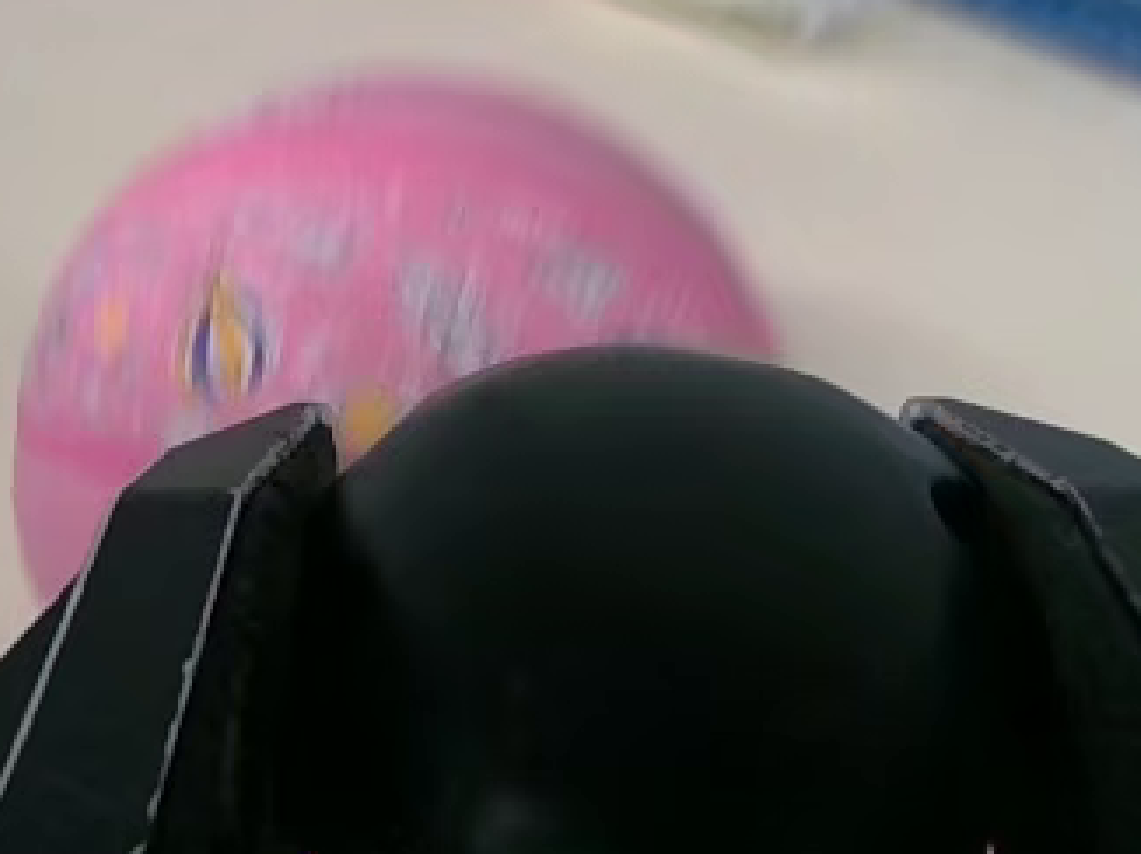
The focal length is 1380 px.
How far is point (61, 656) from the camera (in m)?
0.068
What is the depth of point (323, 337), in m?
0.264
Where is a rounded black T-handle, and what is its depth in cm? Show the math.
Position in the image: (652, 617)
Endpoints: (307, 689), (982, 700)
Size in the image = sqrt((982 - 307)^2 + (700 - 689)^2) = 675 px
Physical size: about 3.8 cm
Depth = focal length * physical size / size in the image = 1380 * 3.8 / 675 = 7.8 cm
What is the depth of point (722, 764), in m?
0.069
